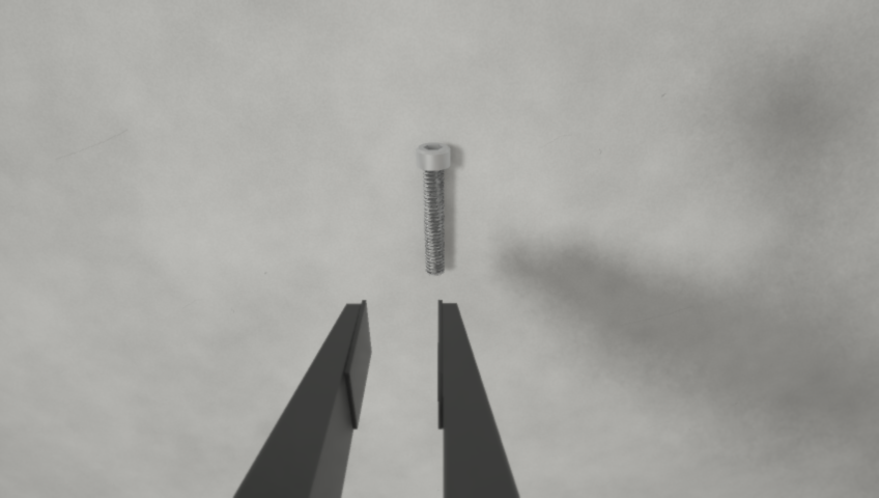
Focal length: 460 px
**How far should I advance the hand so its fingertips are level with the bolt at x=433, y=202? (Unit: metres) Reply in plain English.**
The bolt at x=433, y=202: 0.064 m.

**From the wrist camera view, how far is the spot at x=697, y=402 from the fingertips? (Unit: metres) Reply in plain English.**
0.192 m, roughly.

**Which is nearer the gripper: the spot at x=806, y=359, or the spot at x=413, y=123? Reply in plain English.**
The spot at x=413, y=123 is nearer.

**What's the left-right separation from the fingertips to the bolt at x=433, y=202? (Unit: metres) Reply in plain English.**
Roughly 0.007 m right for the bolt at x=433, y=202.

**How far should the fingers shift up or down, in the wrist frame, to be in line with the bolt at x=433, y=202? (Unit: metres) Reply in plain English.**
You need 0.005 m up.

